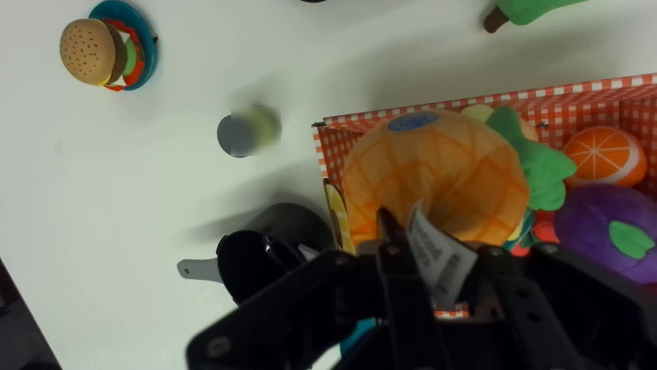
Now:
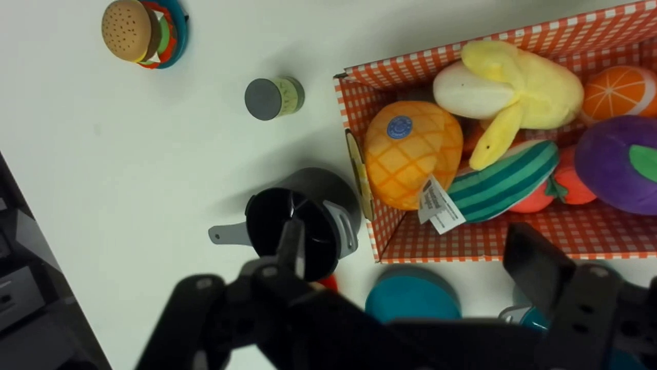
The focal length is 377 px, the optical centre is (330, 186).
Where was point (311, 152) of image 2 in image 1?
[286, 184]
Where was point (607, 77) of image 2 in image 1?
[593, 137]
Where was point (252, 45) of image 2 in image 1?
[226, 73]
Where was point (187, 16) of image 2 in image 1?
[155, 37]
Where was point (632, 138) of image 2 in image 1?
[612, 211]
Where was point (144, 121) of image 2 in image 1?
[108, 142]
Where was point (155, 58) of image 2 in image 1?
[120, 82]
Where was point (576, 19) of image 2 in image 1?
[562, 89]
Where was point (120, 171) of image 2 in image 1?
[82, 193]
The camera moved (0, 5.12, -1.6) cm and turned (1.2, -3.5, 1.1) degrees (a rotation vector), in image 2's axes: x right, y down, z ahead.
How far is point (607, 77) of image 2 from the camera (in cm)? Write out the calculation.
Match in image 1: (593, 137)
Lens distortion: small
Without the rotation = (593, 137) rotated by (-1.2, 3.5, -1.1) degrees = (627, 137)
Disparity in y = 137 − 77 = 60 px
Pixels from centre = 137 − 186 = -49 px
Depth = (focal length × move down − pixels from centre × move ahead) ÷ disparity = (377 × 5.12 − (-49) × (-1.6)) ÷ 60 = (1930.24 − 78.4) ÷ 60 = 1851.84 ÷ 60 = 30.9 cm
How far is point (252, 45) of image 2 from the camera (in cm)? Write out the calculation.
Match in image 1: (226, 73)
Lens distortion: small
Without the rotation = (226, 73) rotated by (-1.2, 3.5, -1.1) degrees = (249, 85)
Disparity in y = 85 − 45 = 40 px
Pixels from centre = 85 − 186 = -101 px
Depth = (focal length × move down − pixels from centre × move ahead) ÷ disparity = (377 × 5.12 − (-101) × (-1.6)) ÷ 40 = (1930.24 − 161.6) ÷ 40 = 1768.64 ÷ 40 = 44.2 cm
